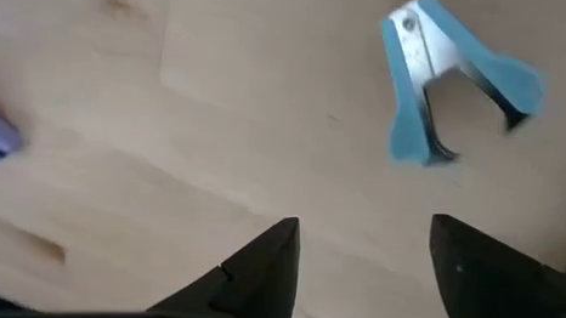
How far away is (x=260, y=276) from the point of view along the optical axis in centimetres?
7.0

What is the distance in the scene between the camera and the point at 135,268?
0.857ft

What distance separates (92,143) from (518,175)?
0.201m

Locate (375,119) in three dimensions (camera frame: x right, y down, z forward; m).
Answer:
(0.037, -0.016, 0.155)

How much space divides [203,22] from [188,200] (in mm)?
95

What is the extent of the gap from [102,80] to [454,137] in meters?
0.156

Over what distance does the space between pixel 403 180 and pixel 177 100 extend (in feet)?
0.346

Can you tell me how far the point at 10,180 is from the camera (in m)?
0.250

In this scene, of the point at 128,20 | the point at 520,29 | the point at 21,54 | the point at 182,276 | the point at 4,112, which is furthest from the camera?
the point at 182,276

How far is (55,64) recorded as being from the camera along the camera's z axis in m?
0.193

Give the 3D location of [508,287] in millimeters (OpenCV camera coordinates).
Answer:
(39, 22, 64)

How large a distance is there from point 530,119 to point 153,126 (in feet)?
0.530

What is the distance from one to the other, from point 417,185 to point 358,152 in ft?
0.095

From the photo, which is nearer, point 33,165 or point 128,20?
point 128,20

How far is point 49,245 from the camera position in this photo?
0.277m

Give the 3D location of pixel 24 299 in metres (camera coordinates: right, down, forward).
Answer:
(-0.200, 0.109, 0.327)

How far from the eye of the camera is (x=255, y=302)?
0.065 meters

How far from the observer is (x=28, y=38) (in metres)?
0.189

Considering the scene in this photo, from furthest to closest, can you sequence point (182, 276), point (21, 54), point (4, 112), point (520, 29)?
point (182, 276) > point (4, 112) > point (21, 54) > point (520, 29)

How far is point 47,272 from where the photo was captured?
0.295 metres

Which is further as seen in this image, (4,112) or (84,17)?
(4,112)

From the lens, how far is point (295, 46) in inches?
5.92

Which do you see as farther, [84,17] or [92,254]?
[92,254]
